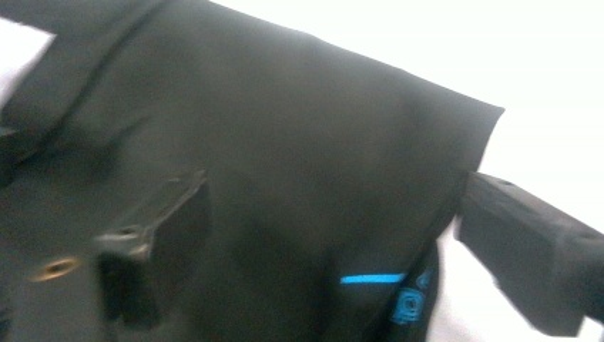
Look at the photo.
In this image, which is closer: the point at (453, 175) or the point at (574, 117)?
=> The point at (453, 175)
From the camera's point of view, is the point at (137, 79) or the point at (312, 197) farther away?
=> The point at (137, 79)
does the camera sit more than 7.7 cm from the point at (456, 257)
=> Yes
